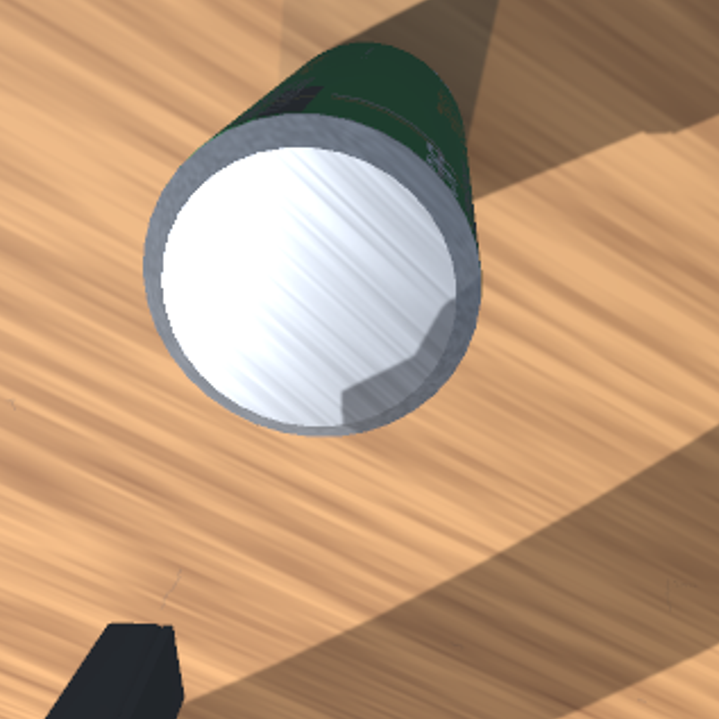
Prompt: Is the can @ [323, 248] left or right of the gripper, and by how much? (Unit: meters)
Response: 0.023 m to the left to line up with the can @ [323, 248].

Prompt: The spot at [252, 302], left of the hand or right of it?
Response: Pretty sure it's left.

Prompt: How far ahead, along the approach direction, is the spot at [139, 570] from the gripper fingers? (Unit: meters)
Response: It's 0.176 m.

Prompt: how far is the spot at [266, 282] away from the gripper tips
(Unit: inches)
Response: Roughly 2.6 in.

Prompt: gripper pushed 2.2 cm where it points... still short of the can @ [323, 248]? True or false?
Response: True

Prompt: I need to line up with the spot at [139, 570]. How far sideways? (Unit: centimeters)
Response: That's 11.8 cm to the left.

